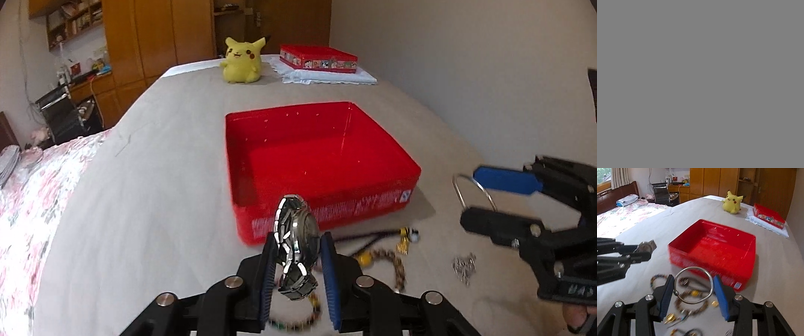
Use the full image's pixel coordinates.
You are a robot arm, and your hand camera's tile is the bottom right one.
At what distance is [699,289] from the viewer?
0.906 ft

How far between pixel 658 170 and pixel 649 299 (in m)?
3.547

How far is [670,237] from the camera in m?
0.445

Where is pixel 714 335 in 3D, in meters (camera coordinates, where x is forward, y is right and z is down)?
(0.184, 0.034, 0.184)

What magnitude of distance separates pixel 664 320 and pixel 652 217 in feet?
1.948

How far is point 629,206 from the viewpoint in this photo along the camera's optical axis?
65.27 inches

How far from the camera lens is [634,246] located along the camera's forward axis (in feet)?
0.566

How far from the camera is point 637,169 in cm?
175.1

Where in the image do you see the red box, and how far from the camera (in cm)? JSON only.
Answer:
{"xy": [714, 249], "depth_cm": 40.9}

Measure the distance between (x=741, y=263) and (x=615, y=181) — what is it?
274.0cm

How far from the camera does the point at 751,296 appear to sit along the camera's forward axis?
0.852 ft

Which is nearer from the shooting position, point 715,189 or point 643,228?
point 643,228

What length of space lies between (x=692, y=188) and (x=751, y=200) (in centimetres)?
140.2

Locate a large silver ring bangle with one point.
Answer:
(693, 285)

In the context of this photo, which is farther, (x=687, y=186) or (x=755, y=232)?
(x=687, y=186)

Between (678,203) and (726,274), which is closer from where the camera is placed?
(726,274)

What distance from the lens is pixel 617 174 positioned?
133.6 centimetres

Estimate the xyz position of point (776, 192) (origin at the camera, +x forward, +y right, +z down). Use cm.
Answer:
(175.0, 180.3, -136.7)

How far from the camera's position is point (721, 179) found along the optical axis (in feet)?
5.806
